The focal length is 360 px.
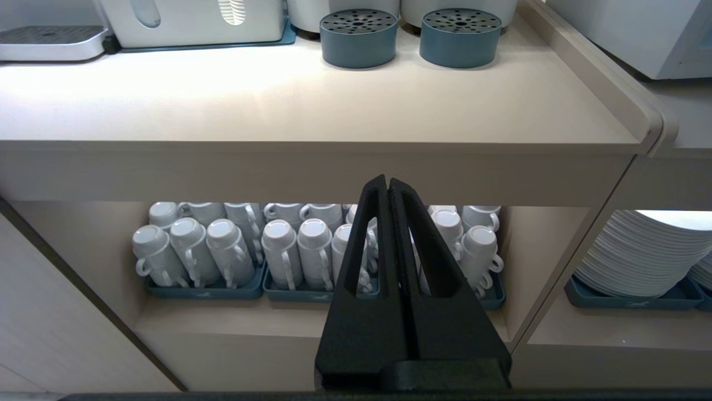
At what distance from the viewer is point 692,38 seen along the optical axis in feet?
1.436

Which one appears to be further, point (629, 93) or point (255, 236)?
point (255, 236)

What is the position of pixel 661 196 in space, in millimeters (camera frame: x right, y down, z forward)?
(379, -9, 449)

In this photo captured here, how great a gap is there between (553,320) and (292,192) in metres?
0.664

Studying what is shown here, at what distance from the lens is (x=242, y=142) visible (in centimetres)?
41.1

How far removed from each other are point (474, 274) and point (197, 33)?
0.696 meters

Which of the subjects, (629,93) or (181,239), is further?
(181,239)

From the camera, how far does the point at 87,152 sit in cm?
43.2

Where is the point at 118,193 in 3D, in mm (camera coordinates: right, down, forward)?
(-315, -14, 478)

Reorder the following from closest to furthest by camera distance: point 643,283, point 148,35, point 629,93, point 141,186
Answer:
1. point 629,93
2. point 141,186
3. point 148,35
4. point 643,283

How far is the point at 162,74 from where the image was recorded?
55.2 centimetres

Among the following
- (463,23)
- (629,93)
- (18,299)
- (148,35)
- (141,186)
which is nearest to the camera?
(629,93)

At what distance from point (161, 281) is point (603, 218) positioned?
2.755 feet

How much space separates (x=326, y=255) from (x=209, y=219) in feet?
0.911

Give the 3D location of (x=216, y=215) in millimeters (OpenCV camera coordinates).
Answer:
(-313, 26, 811)

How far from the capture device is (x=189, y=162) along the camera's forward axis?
17.10 inches

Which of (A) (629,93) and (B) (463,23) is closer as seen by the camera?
(A) (629,93)

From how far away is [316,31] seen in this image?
2.067 feet

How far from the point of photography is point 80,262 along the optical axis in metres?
0.646

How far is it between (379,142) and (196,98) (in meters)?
0.271

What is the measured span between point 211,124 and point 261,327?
1.680 ft

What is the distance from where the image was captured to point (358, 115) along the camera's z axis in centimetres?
44.8

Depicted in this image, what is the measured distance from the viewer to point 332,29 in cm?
54.0
